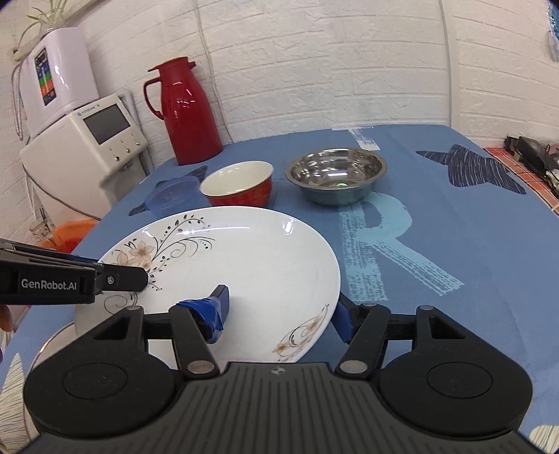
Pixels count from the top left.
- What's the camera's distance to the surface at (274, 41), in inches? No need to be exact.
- 22 inches
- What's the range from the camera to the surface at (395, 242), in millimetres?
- 276 millimetres
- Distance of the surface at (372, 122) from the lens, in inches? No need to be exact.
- 26 inches
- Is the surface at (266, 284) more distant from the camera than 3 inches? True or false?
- True
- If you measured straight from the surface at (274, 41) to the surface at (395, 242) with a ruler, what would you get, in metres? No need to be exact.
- 0.60 metres
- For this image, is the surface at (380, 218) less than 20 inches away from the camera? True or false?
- True
